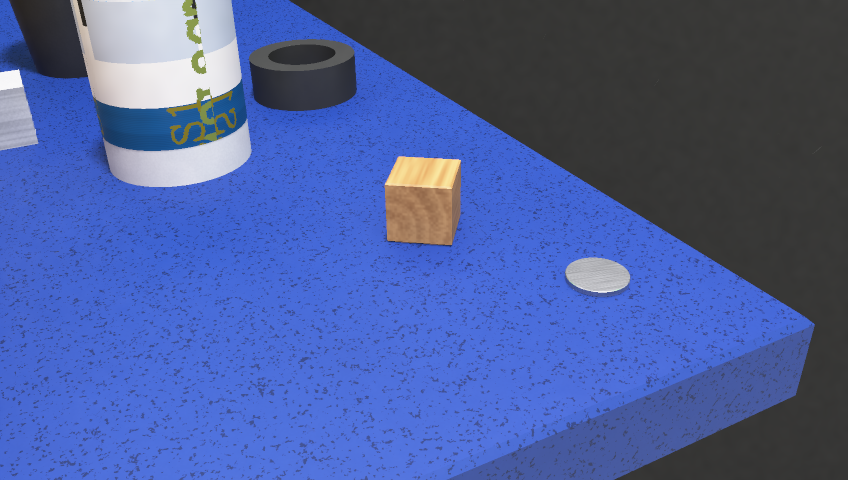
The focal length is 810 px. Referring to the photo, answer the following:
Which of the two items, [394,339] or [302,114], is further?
[302,114]

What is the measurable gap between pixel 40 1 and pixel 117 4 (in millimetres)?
155

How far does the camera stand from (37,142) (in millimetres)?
348

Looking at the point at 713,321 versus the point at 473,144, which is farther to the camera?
the point at 473,144

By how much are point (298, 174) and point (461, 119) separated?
85mm

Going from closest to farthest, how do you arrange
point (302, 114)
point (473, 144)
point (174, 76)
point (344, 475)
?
point (344, 475)
point (174, 76)
point (473, 144)
point (302, 114)

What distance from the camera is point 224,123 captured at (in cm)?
31.0

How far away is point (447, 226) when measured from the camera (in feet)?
0.864

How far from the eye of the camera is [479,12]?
924 mm

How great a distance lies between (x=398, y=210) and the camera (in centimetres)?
26.3

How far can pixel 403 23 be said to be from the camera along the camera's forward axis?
1.104m

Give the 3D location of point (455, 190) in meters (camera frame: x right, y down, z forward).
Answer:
(0.010, -0.016, 0.266)

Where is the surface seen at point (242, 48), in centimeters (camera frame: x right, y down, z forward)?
(-10.3, -10.9, 46.3)

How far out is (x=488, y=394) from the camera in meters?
0.204

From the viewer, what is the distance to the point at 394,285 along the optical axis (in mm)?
248

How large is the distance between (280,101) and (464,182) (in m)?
0.114

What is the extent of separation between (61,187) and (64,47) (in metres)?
0.136
